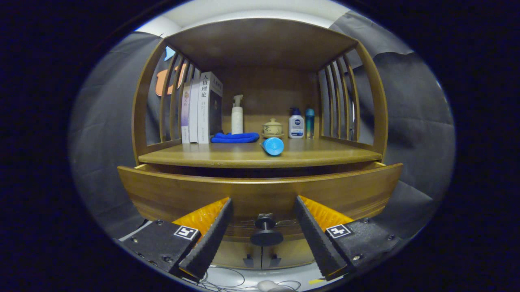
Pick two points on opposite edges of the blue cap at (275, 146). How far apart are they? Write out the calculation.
Physical size ≈ 3.3 cm
Edge pixels: (263, 146), (283, 146)
Apparent size = 283 − 263 = 20 px
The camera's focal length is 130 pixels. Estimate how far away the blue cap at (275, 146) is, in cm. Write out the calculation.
Distance = focal length × physical size / apparent size = 130 × 3.3 / 20 = 21.4 cm
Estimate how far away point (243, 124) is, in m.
0.52
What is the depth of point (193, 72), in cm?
37.1
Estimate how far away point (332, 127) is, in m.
0.43
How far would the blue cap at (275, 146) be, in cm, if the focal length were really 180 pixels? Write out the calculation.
Distance = focal length × physical size / apparent size = 180 × 3.3 / 20 = 29.7 cm
